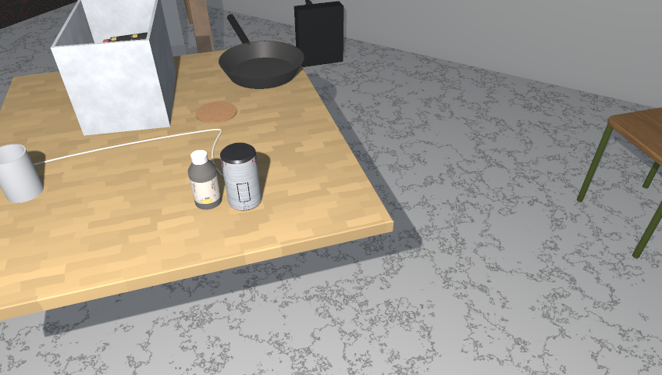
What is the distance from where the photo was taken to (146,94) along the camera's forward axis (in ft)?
3.78

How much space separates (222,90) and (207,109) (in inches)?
4.39

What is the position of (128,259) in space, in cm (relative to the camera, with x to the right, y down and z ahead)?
(-35.8, 12.8, 88.2)

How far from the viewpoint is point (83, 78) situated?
1101 millimetres

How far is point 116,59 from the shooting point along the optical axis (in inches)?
42.87

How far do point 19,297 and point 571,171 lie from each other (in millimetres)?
2522

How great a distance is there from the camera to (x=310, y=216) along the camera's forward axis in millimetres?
966

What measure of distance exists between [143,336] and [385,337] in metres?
0.89

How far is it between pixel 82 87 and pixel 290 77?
0.52 metres

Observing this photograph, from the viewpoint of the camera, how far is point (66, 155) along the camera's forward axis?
111.7 centimetres

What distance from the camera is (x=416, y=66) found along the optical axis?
3.54 m

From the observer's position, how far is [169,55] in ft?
4.39

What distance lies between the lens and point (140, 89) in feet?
3.75

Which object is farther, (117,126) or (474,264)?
(474,264)

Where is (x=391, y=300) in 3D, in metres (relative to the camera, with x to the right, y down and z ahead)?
(0.238, 0.445, 1.966)

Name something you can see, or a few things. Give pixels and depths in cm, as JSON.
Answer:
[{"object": "bottle", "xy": [204, 181], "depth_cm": 93.9}]

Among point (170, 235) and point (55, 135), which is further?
point (55, 135)
